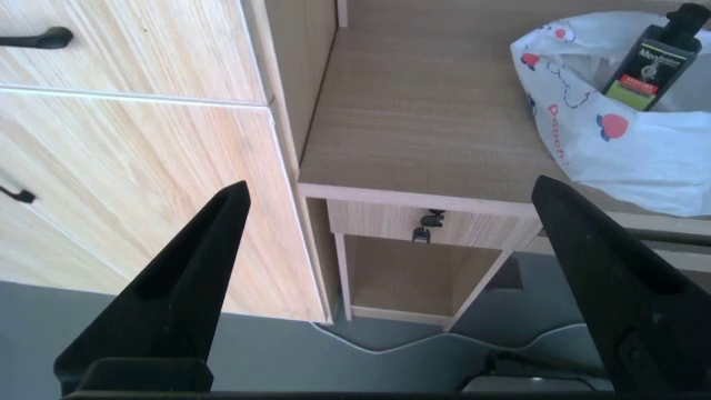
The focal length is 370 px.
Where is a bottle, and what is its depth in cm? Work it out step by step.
Pixel: (660, 57)
Edge pixels: (638, 39), (683, 71)
Span in the image = sqrt((683 - 638)**2 + (71 - 39)**2) = 55 px
Real span ~ 6.2 cm
Distance = focal length * real span / span in the image = 370 * 6.2 / 55 = 41.7 cm
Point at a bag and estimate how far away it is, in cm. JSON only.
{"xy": [628, 151], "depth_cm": 36.4}
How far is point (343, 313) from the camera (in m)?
1.038
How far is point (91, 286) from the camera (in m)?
0.921
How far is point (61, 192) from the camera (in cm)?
52.4
